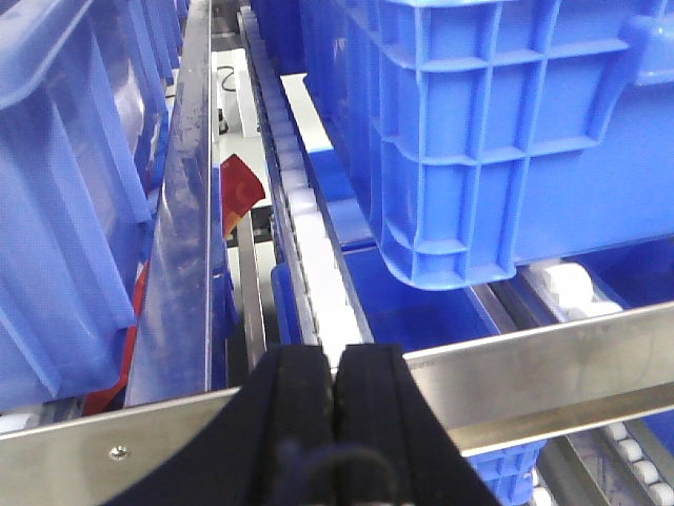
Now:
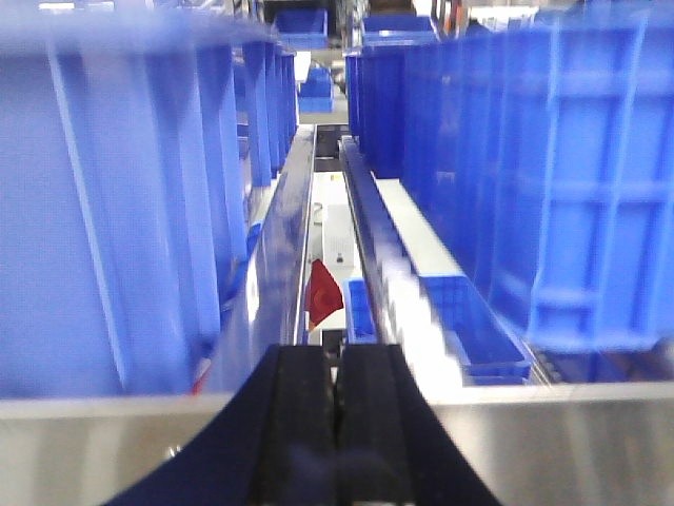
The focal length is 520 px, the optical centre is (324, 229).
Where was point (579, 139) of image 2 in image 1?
[447, 110]
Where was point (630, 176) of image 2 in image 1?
[493, 139]
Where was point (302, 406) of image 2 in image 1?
on the gripper
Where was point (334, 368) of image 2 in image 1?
on the gripper
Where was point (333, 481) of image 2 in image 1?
on the gripper
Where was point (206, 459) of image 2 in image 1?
on the gripper
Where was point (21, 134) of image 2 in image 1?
out of view
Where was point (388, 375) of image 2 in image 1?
on the gripper
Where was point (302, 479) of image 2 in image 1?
on the gripper
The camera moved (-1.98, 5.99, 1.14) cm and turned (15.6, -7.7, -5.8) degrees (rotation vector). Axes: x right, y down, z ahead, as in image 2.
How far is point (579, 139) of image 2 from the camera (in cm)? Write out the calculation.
Match in image 1: (447, 110)
Lens distortion: small
Without the rotation = (447, 110) rotated by (-15.6, 7.7, 5.8) degrees = (525, 268)
Shift in y = 268 - 139 = 129 px
Pixels from centre = 268 - 229 = 39 px
Depth = (focal length * move down - pixels from centre * move ahead) / shift = (520 * 5.99 - 39 * 1.14) / 129 = (3114.8 - 44.46) / 129 = 3070.34 / 129 = 23.8 cm
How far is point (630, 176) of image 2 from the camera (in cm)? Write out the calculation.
Match in image 1: (493, 139)
Lens distortion: small
Without the rotation = (493, 139) rotated by (-15.6, 7.7, 5.8) degrees = (575, 303)
Shift in y = 303 - 176 = 127 px
Pixels from centre = 303 - 229 = 74 px
Depth = (focal length * move down - pixels from centre * move ahead) / shift = (520 * 5.99 - 74 * 1.14) / 127 = (3114.8 - 84.36) / 127 = 3030.44 / 127 = 23.9 cm
